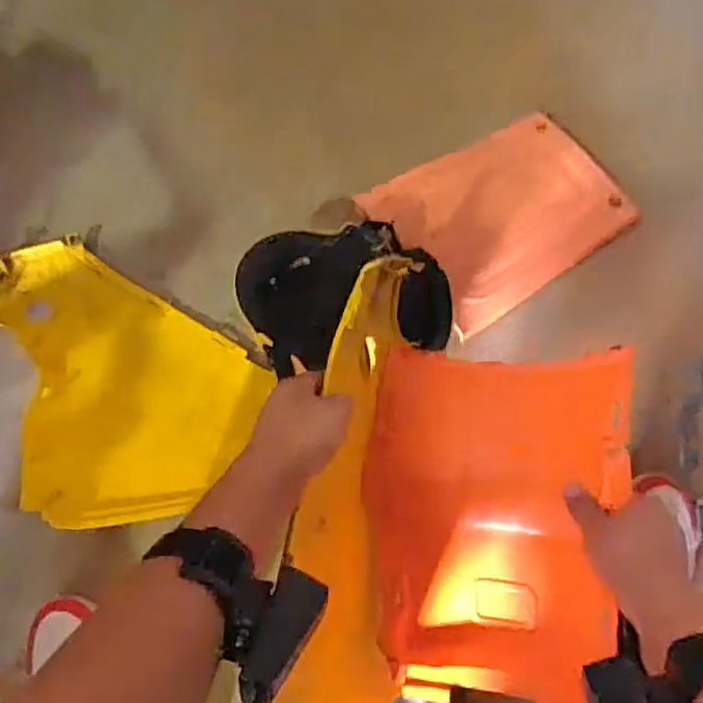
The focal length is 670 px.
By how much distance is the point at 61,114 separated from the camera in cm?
112.7

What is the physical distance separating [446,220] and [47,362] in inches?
22.65

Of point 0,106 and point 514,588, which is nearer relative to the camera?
point 514,588

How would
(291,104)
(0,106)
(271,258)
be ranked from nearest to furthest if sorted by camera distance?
(271,258) → (0,106) → (291,104)

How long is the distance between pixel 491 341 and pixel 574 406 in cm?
29.3

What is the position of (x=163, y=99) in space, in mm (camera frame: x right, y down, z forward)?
(-325, -436, 1156)

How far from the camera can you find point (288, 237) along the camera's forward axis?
825 millimetres

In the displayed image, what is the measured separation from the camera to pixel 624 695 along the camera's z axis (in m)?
0.390

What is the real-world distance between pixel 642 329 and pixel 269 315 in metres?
0.603

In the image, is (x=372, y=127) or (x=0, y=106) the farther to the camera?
(x=372, y=127)

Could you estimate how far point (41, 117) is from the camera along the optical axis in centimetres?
111.7

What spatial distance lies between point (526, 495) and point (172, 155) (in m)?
0.811

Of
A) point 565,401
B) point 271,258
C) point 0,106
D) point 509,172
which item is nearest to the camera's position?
point 565,401

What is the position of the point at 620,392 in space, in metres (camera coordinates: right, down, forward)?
(0.236, 0.036, 0.588)

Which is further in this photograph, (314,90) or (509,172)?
(314,90)

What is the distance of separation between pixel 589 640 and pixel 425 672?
0.153 meters

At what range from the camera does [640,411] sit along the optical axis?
0.865 metres

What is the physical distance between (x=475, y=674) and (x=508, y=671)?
31mm

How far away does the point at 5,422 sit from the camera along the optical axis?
83.7cm

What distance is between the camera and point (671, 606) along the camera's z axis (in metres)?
0.432

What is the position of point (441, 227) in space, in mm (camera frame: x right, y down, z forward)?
(128, -177, 957)

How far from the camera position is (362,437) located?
0.631m

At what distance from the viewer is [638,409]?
0.867 metres
